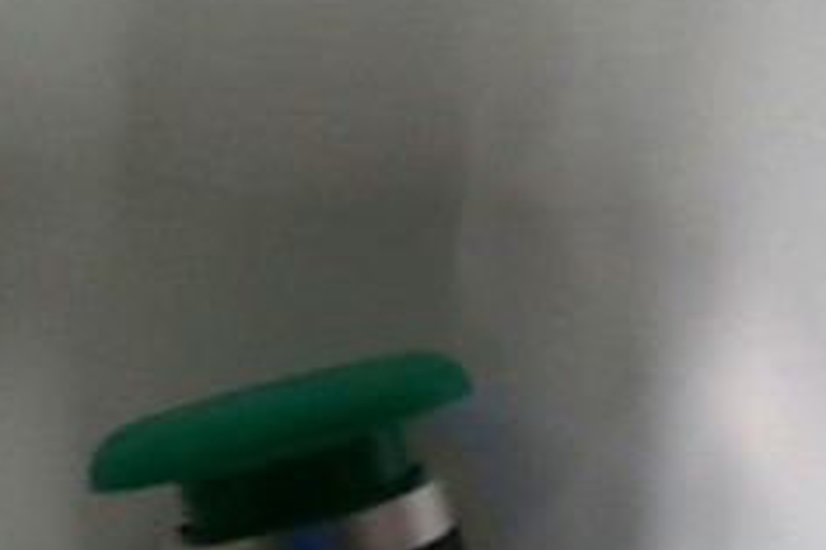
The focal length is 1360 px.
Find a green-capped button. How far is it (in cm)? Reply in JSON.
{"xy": [295, 450], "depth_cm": 13.3}
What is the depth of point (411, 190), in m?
0.17
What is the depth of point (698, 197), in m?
0.17
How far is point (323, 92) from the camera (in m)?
0.17
